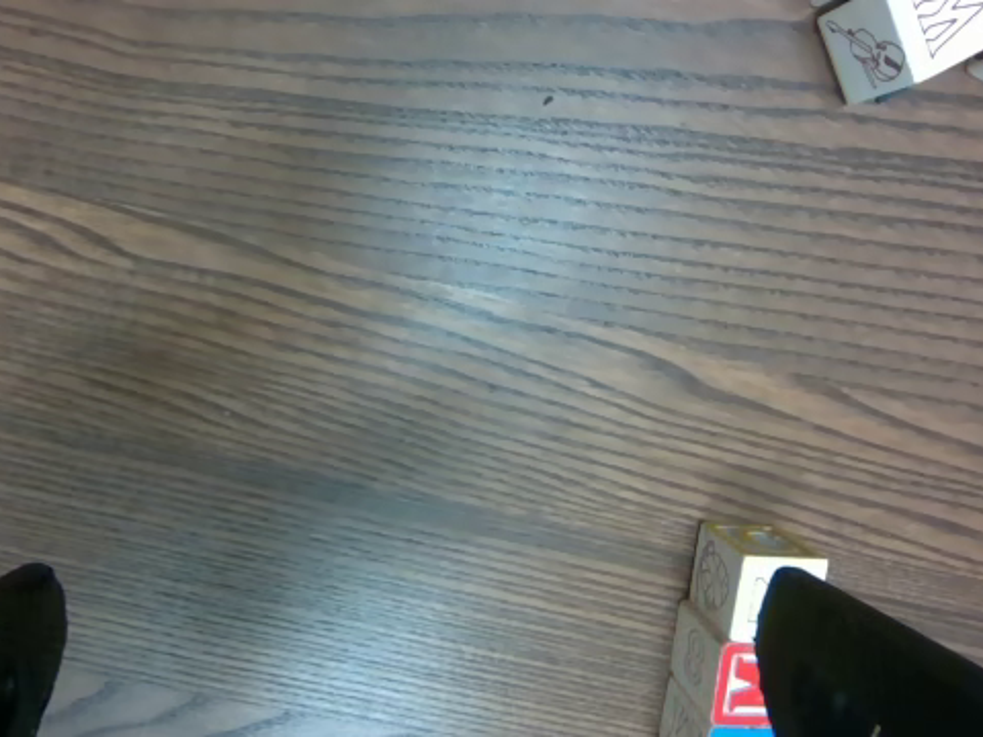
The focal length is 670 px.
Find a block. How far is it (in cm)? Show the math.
Location: (742, 551)
Edges: (699, 607), (784, 532)
Size in the image = √((784 − 699)² + (607 − 532)²) = 113 px
Real size ≈ 4.0 cm
Depth = focal length × real size ÷ size in the image = 670 × 4.0 ÷ 113 = 23.7 cm
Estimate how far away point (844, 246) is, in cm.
22.8
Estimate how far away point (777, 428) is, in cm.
23.7
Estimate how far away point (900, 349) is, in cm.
23.6
